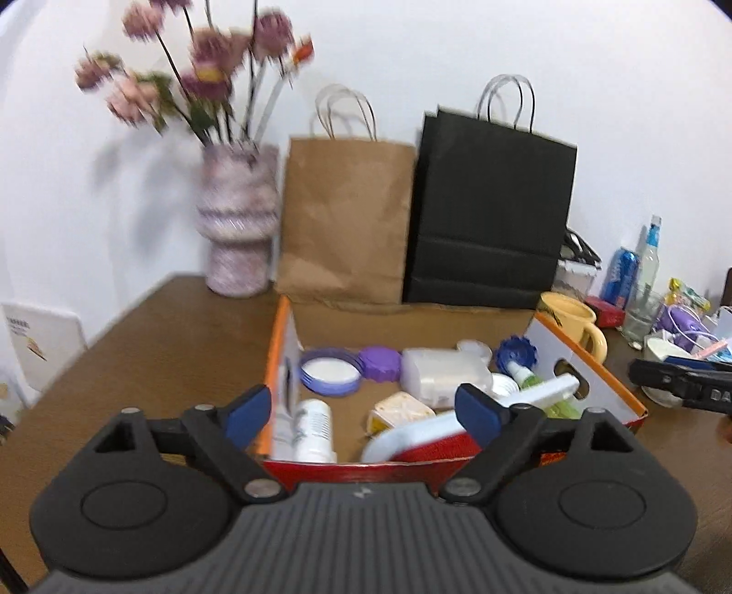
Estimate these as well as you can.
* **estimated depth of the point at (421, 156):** 50.0 centimetres
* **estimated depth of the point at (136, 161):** 52.8 centimetres
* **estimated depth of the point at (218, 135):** 42.7 centimetres
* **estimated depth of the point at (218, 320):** 44.9 centimetres
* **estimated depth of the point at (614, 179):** 56.4 centimetres
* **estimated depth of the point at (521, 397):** 27.0 centimetres
